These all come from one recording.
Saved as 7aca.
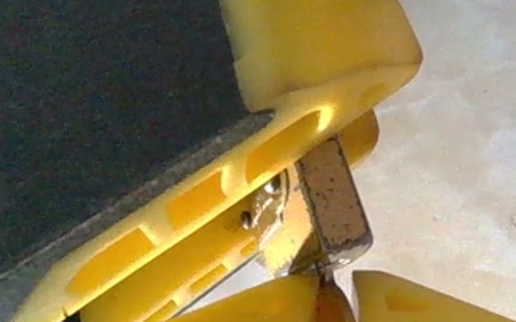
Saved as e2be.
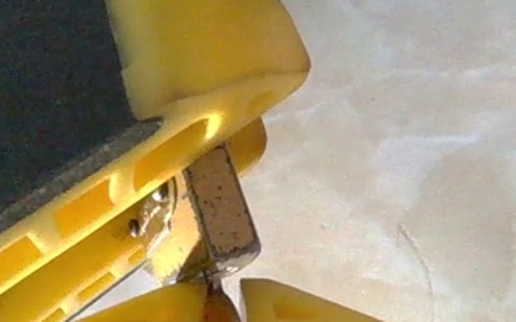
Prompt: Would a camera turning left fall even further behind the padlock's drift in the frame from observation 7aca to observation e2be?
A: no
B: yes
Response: A

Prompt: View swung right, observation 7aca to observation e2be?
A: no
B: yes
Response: B

